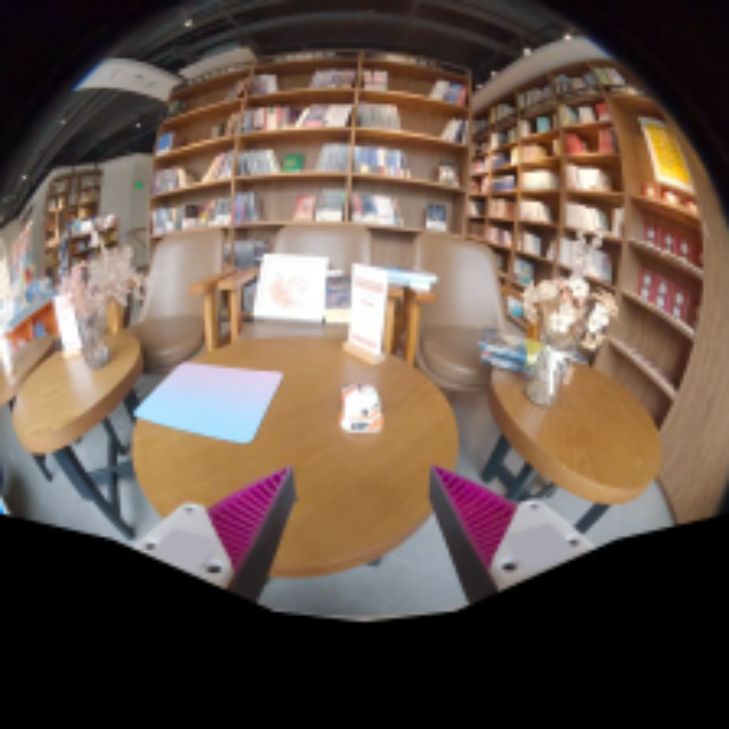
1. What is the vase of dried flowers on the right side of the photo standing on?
It is standing on a small round side table.
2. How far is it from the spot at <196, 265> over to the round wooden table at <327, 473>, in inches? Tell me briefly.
roughly 47.6 inches
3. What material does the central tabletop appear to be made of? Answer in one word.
Wood
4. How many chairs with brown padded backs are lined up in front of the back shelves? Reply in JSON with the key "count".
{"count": 3}
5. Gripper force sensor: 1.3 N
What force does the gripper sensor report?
1.3 N
